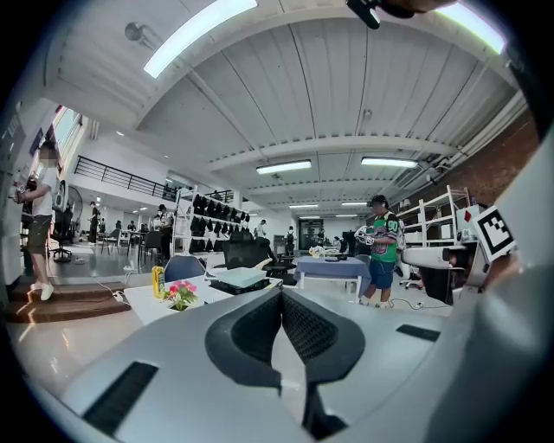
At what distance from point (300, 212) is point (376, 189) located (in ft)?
9.668

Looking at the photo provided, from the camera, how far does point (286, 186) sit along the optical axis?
4188 millimetres

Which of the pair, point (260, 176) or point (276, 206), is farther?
point (276, 206)

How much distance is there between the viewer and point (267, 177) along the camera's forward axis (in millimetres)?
3796

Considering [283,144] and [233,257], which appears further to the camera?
[283,144]

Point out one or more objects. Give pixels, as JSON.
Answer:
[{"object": "distant pan", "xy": [241, 278]}]

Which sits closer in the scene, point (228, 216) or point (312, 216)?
point (228, 216)

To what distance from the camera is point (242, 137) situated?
212.4 centimetres

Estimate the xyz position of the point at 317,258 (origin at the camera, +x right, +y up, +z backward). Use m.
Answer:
(0.544, -0.499, -1.814)

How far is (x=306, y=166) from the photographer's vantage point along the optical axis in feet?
8.037

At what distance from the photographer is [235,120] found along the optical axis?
1642 mm

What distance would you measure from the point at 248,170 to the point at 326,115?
92.43 inches

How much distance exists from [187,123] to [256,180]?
8.323ft

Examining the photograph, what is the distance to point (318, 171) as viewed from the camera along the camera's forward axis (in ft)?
10.911

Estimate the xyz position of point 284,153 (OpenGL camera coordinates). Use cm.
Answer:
(9.5, 136.6, -236.1)

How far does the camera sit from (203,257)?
2307mm

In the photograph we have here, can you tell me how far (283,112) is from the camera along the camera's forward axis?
5.287ft

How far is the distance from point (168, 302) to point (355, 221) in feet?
19.251
